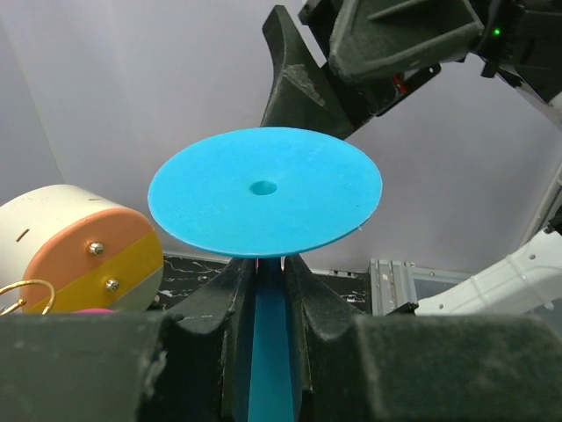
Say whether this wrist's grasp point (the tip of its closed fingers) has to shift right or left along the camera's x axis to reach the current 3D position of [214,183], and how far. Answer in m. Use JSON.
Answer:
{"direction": "left", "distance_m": 0.018}

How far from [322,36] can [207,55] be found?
390 millimetres

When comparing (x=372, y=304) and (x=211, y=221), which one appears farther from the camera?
(x=372, y=304)

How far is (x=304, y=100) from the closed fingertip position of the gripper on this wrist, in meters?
0.105

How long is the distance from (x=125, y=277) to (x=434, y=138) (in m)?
0.575

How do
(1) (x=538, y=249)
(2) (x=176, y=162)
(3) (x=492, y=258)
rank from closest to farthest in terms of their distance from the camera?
(2) (x=176, y=162) → (1) (x=538, y=249) → (3) (x=492, y=258)

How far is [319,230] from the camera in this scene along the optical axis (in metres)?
0.091

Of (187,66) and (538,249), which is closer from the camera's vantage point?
(538,249)

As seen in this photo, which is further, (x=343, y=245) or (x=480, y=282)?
(x=343, y=245)

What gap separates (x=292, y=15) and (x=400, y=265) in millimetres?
542

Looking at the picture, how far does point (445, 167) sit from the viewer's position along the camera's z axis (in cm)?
61.7

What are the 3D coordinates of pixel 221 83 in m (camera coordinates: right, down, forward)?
(-0.092, -0.225, 0.598)

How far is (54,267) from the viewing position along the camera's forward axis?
18.41 inches

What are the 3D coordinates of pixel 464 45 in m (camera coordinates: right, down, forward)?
(0.088, -0.078, 0.158)

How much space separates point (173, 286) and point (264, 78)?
45.2 cm

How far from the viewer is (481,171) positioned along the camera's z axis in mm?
608

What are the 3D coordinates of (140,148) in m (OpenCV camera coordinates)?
(-0.280, -0.136, 0.714)

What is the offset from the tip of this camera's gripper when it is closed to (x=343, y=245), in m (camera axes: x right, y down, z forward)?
(0.154, 0.052, 0.610)

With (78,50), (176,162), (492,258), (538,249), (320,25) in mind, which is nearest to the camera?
(176,162)

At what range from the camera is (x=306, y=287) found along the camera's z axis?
0.098 meters

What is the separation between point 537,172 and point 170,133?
673 mm

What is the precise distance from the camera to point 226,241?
8.9 cm

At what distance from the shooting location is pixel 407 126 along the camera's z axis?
0.586 metres

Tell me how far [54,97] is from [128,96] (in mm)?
177

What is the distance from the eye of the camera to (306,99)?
208 millimetres

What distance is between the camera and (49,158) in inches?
30.62

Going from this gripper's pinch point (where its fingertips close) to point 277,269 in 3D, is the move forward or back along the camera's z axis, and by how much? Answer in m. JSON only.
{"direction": "back", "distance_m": 0.029}
